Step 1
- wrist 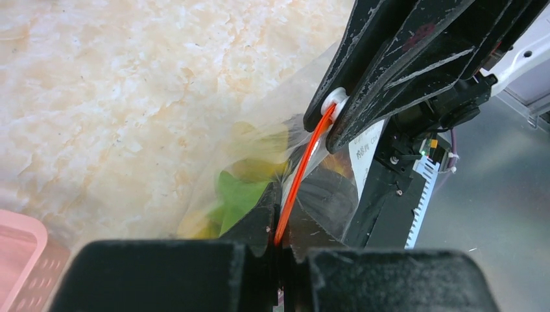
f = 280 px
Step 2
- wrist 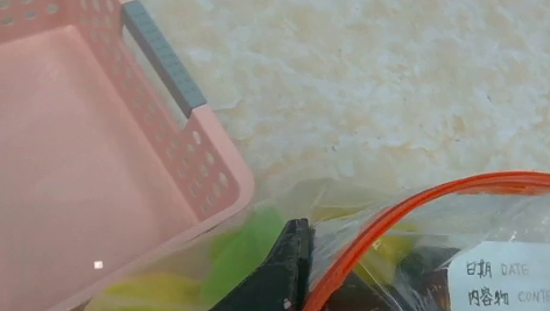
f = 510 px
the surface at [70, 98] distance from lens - 14.2 in.
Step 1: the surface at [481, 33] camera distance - 4.7 in.
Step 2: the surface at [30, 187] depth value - 12.9 in.
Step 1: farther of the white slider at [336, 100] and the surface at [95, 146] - The surface at [95, 146].
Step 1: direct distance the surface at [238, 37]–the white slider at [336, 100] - 15.3 in.
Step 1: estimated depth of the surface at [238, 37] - 18.2 in.
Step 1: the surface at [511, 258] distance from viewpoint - 17.5 in.
